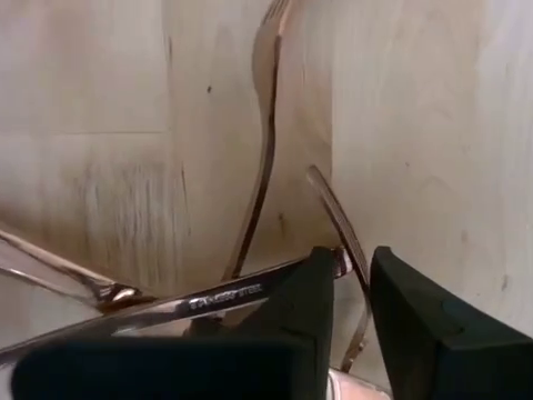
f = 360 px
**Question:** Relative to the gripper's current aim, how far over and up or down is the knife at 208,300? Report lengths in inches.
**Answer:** left: 1.7; down: 0.4

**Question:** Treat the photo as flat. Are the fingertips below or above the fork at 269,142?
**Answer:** below

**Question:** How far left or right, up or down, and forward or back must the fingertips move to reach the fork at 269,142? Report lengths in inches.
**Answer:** left: 1.0; up: 1.3; forward: 0.5

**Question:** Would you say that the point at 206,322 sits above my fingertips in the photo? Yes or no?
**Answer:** no

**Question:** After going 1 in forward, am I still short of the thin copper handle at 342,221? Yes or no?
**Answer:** no

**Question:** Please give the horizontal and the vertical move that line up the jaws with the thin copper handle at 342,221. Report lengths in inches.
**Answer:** left: 0.1; up: 0.3

